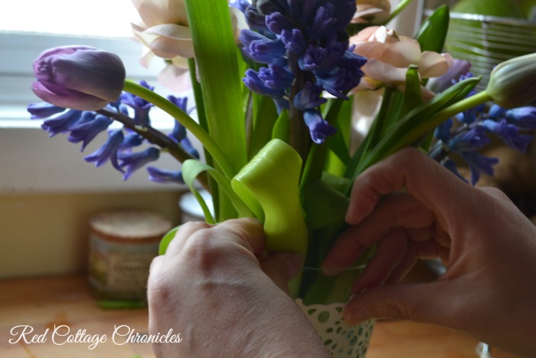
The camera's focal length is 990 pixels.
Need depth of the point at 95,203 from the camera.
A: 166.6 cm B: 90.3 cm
B
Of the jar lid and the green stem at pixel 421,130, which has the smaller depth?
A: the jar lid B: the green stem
B
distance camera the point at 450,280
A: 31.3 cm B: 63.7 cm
B
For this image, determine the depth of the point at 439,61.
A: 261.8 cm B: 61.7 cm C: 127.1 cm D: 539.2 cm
B
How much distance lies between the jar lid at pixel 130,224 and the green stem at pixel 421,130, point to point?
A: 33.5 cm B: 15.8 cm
A
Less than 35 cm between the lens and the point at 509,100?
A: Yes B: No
B
